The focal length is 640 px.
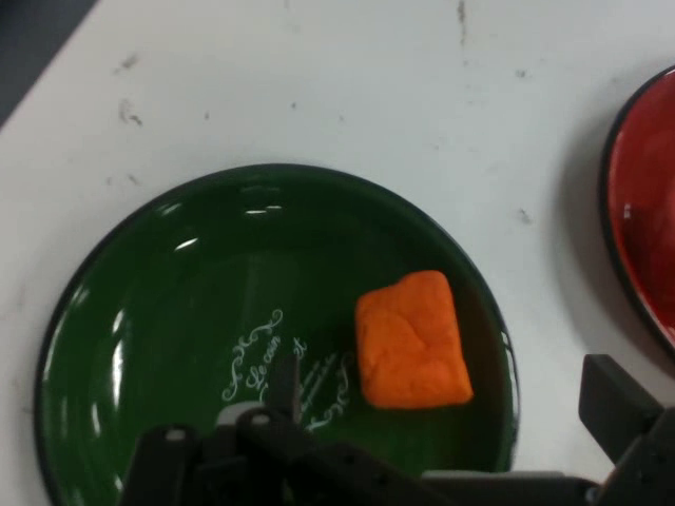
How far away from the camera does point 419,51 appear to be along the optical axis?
0.413 m

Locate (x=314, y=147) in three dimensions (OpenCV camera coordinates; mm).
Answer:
(-14, -63, 380)

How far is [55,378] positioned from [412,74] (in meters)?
0.270

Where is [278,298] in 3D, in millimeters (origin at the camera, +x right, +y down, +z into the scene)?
(-32, 25, 339)

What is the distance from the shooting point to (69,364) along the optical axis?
30.4 cm

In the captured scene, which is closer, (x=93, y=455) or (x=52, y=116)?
(x=93, y=455)

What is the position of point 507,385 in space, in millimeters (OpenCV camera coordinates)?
(82, 64, 310)

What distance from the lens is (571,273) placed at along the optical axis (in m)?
0.365

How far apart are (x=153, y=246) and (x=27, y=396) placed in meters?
0.094

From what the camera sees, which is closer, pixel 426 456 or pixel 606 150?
pixel 426 456

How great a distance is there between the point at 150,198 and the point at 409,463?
199mm

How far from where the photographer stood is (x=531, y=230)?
373 mm

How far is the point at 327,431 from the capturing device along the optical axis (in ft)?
1.036

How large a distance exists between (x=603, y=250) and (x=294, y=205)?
0.593 ft

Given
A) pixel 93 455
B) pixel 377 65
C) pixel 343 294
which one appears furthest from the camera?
pixel 377 65

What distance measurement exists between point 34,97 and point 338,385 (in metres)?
0.244

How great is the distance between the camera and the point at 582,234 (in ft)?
1.230

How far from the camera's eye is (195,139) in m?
0.376

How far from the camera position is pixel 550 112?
15.87 inches

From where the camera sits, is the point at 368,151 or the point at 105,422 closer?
the point at 105,422

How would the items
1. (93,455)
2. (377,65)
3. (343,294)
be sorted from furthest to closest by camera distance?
(377,65) → (343,294) → (93,455)

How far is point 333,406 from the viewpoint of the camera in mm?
321
